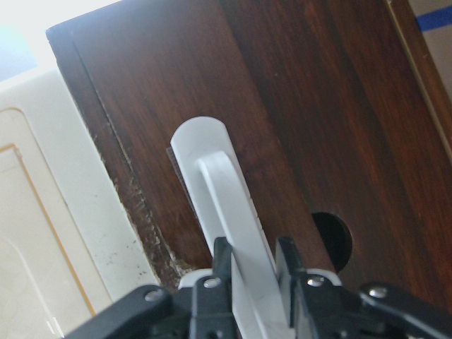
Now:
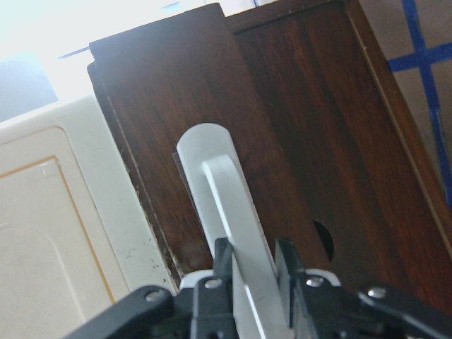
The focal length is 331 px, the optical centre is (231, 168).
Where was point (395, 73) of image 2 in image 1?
[425, 33]
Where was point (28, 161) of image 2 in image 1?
out of view
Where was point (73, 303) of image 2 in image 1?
[47, 319]
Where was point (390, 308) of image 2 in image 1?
on the gripper
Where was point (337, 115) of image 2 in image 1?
[357, 86]
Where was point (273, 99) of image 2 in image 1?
[279, 67]
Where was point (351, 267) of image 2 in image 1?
[373, 266]
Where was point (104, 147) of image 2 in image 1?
[73, 133]
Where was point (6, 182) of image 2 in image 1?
out of view
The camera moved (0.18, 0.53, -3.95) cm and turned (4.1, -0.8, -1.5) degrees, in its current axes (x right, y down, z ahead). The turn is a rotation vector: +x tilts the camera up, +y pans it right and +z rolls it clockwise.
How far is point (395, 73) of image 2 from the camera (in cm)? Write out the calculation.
Same point in image 1: (425, 33)
Lens distortion: small
Without the rotation = (425, 33) rotated by (-4.1, 0.8, 1.5) degrees = (429, 64)
Disparity in x = 429 - 395 = 34 px
Pixels from centre = 429 - 231 = 198 px
Depth = (focal length × move right - pixels from centre × move ahead) / disparity = (331 × 0.18 - 198 × (-3.95)) / 34 = (59.58 - (-782.1)) / 34 = 841.68 / 34 = 24.8 cm
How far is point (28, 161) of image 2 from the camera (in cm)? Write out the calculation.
Same point in image 1: out of view, so can't triangulate
Depth ≈ 22.0 cm
